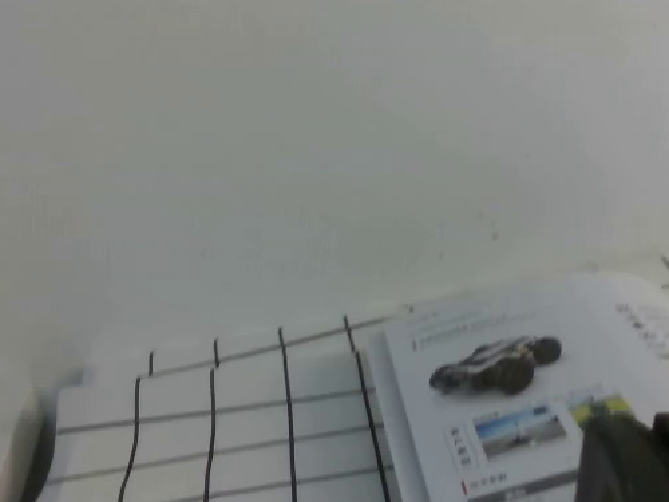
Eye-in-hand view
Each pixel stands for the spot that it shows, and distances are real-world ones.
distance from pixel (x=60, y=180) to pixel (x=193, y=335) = 15.3 cm
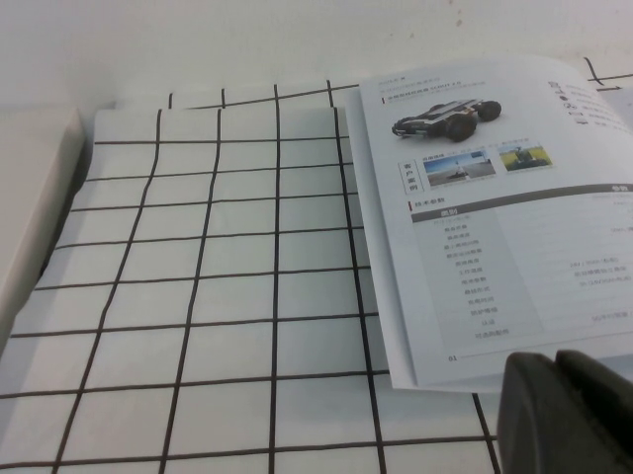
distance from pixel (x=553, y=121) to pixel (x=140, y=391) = 31.4 cm
